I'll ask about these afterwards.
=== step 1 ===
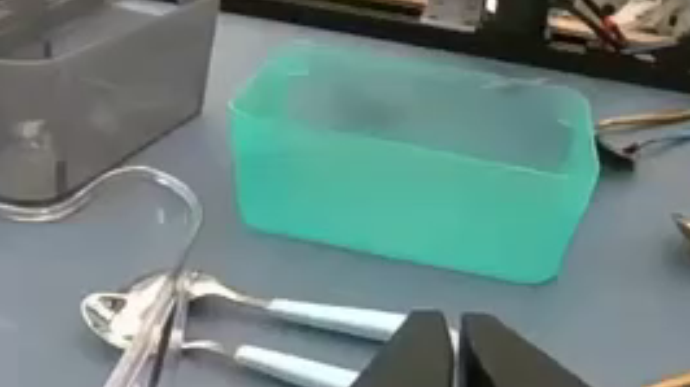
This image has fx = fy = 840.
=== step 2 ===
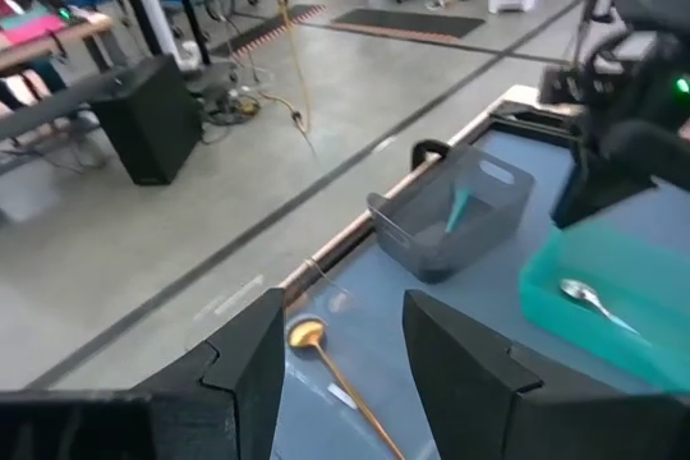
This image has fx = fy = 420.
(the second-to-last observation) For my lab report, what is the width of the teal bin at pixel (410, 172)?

about 0.176 meters

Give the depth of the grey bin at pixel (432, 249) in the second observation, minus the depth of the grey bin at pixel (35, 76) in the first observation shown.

0.102 meters

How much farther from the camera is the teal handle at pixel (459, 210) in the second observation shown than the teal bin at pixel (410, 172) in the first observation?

0.222 meters

